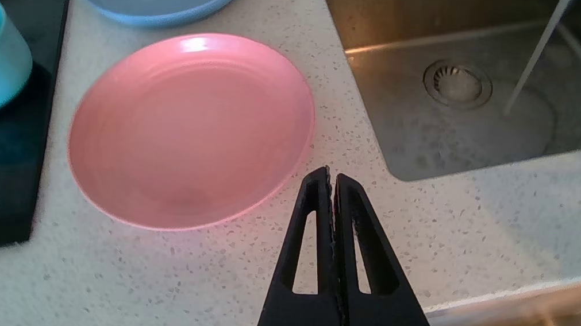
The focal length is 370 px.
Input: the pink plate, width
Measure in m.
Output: 0.205 m
